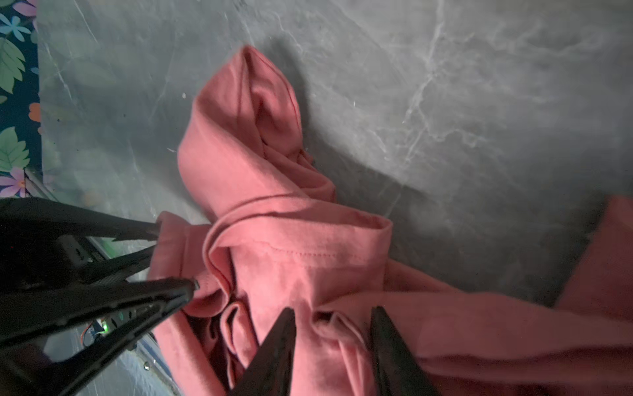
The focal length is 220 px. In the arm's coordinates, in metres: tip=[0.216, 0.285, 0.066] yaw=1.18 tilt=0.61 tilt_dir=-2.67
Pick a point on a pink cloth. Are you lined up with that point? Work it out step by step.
Pink cloth: at (288, 249)
Going straight down, the gripper lands at: (329, 316)
Offset right in the picture: about -0.026 m
Offset up in the picture: about 0.023 m
Picture right, in the arm's axes = (cos(yaw), sin(yaw)) = (cos(1.18), sin(1.18)) = (0.381, 0.925)
Picture up, in the arm's axes = (-sin(yaw), cos(yaw)) = (-0.925, 0.381)
Move = offset right * picture right + offset up * picture up = -0.026 * (0.381, 0.925) + 0.023 * (-0.925, 0.381) = (-0.031, -0.015) m
Goal = tip + move = (0.216, 0.285) + (-0.031, -0.015) = (0.185, 0.270) m
Distance to move = sqrt((-0.031)^2 + (-0.015)^2) = 0.034 m
Lined up (within 0.02 m)? 0.034 >= 0.02, so no
